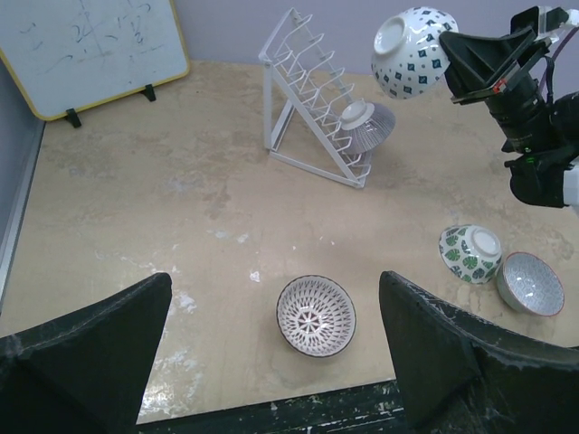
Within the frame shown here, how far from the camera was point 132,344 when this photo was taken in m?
0.111

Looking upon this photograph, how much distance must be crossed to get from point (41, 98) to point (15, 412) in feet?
2.185

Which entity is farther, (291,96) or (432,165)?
(432,165)

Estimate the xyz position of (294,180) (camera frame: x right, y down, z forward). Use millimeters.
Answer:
(1, -76, 672)

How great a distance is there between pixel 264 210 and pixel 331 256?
0.142 meters

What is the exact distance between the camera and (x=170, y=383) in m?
0.455

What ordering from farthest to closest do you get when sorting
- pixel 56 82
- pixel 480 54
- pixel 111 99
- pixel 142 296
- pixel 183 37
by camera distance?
pixel 183 37
pixel 111 99
pixel 56 82
pixel 480 54
pixel 142 296

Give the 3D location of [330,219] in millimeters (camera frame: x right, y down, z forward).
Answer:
(67, -1, 645)

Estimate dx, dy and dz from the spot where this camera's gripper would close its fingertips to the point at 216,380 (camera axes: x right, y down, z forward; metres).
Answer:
(-0.096, 0.190, 0.322)

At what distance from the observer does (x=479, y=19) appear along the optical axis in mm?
823

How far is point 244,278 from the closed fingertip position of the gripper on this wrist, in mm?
414

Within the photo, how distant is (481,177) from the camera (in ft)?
2.626

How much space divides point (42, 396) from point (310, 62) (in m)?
0.888

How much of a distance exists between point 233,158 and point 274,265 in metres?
0.226

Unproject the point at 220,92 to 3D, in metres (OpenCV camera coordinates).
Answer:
(-0.157, -0.271, 0.747)

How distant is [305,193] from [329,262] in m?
0.142

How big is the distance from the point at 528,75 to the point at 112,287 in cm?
61.7

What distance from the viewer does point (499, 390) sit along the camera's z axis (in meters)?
0.063

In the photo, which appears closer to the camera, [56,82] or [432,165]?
[56,82]

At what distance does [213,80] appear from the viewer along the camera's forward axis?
29.92 inches

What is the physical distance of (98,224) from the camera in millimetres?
541

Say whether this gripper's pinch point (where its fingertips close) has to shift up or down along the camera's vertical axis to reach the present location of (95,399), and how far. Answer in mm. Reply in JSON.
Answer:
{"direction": "down", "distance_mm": 22}

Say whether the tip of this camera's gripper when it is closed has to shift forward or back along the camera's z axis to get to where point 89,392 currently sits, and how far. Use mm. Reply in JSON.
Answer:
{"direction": "back", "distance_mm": 61}

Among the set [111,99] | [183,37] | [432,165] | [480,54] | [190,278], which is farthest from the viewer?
[432,165]

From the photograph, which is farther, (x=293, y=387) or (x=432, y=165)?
(x=432, y=165)

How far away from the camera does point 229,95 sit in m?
0.748

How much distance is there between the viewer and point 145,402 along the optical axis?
43.9 centimetres
